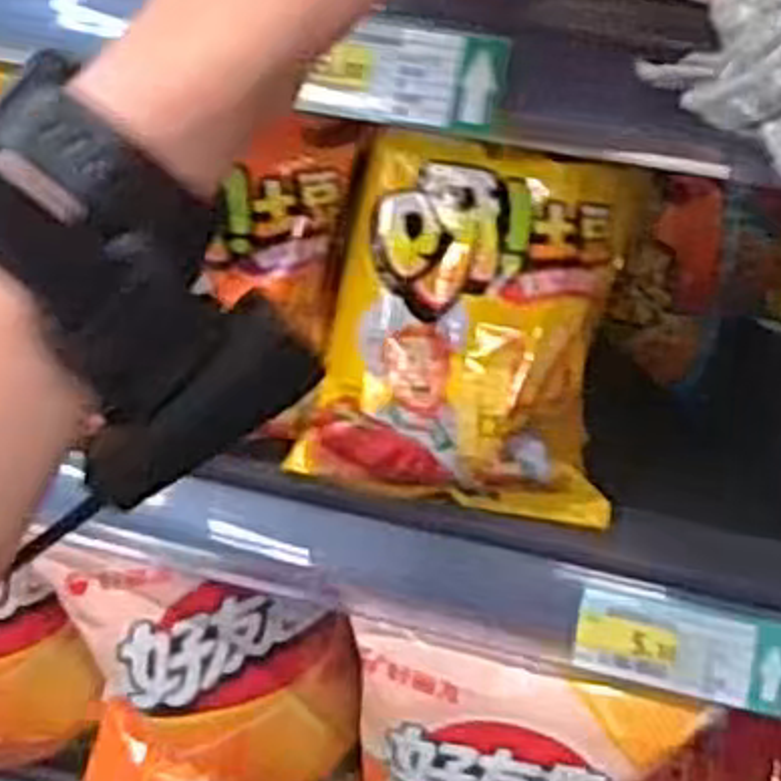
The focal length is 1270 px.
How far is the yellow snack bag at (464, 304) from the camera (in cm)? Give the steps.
Endpoints: (510, 146), (447, 500)
Physical size ≈ 16.6 cm
Size in the image = √((510 − 447)² + (500 − 146)²) = 360 px
Distance = focal length × physical size / size in the image = 1270 × 16.6 / 360 = 58.6 cm
